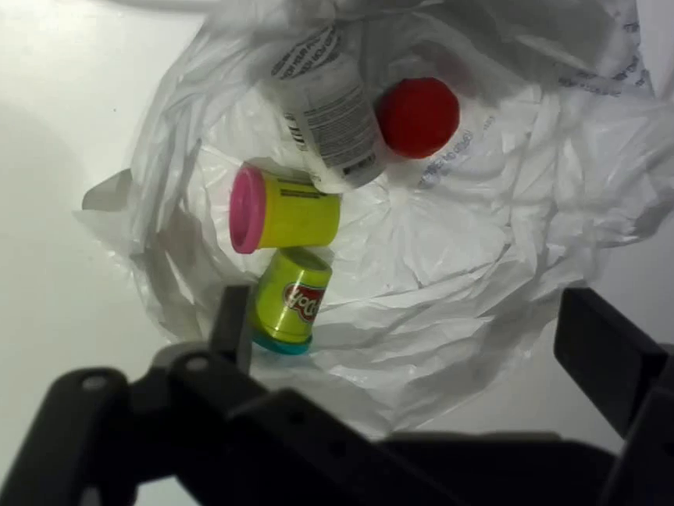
open gripper how much for the white bottle at (318,86) (cm)? -> Around 4 cm.
What is the true 3D distance from the white bottle at (318,86) to the pink lid at (249,182) (cm)? -> Around 7 cm.
How far off is the white bottle at (318,86) from whoever took this picture (cm)? -> Around 27 cm.
Please report the distance between the lens and the pink lid at (249,182). I need it in cm. -> Around 32 cm.
real length of the white bottle at (318,86) (cm)? -> Around 8 cm.
